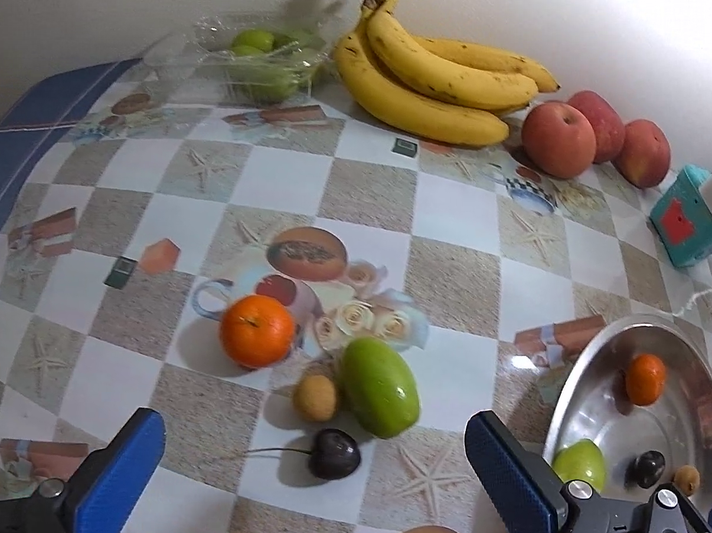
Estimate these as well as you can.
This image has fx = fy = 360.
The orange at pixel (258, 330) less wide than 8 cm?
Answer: yes
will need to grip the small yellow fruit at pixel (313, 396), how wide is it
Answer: The small yellow fruit at pixel (313, 396) is roughly 2.2 cm across.
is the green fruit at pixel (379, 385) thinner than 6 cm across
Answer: yes
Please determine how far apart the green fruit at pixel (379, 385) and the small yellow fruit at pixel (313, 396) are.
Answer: Straight-line distance, the green fruit at pixel (379, 385) to the small yellow fruit at pixel (313, 396): 3.3 cm.
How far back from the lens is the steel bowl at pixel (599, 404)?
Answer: In this image, the depth of the steel bowl at pixel (599, 404) is roughly 18.2 cm.
